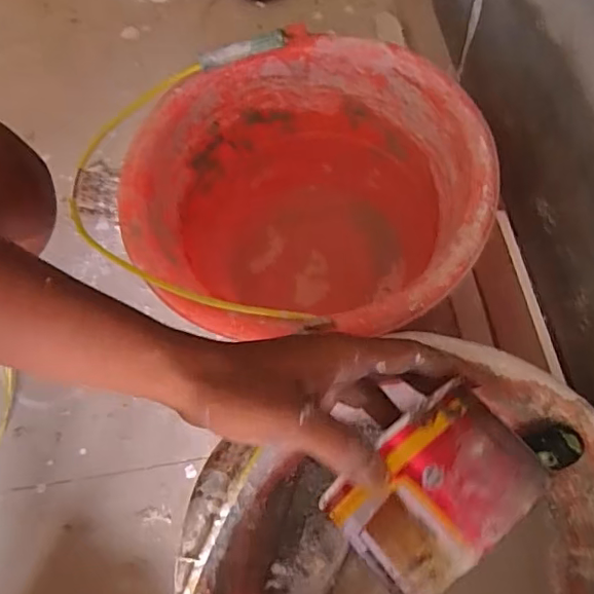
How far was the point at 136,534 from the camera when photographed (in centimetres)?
53.8

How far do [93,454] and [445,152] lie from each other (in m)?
0.436

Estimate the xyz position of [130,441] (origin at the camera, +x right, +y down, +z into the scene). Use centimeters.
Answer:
(-16.6, 14.3, 57.7)

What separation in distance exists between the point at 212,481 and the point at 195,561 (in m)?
0.047

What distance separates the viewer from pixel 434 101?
0.498 metres

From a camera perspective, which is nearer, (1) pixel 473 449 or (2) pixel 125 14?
(1) pixel 473 449

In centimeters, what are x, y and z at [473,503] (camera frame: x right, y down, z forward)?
(7.8, 9.1, 25.5)

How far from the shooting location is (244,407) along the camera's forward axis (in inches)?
10.99

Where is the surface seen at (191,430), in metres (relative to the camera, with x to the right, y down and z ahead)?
(-0.105, 0.133, 0.582)

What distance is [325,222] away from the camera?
0.647m

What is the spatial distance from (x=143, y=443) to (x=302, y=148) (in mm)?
337

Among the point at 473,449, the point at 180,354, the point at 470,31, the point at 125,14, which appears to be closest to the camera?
the point at 473,449

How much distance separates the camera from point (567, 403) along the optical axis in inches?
14.72

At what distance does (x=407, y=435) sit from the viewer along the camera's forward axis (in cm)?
27.1

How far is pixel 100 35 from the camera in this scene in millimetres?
825

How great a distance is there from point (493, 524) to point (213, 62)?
1.370 feet

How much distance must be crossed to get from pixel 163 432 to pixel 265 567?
200mm

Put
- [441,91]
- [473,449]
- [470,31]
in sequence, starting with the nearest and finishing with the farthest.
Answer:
[473,449] < [441,91] < [470,31]

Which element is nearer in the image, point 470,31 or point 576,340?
point 576,340

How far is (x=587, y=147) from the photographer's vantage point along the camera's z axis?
1.294ft

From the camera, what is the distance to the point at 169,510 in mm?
541

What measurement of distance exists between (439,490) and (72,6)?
2.877 feet

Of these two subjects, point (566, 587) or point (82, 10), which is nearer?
point (566, 587)
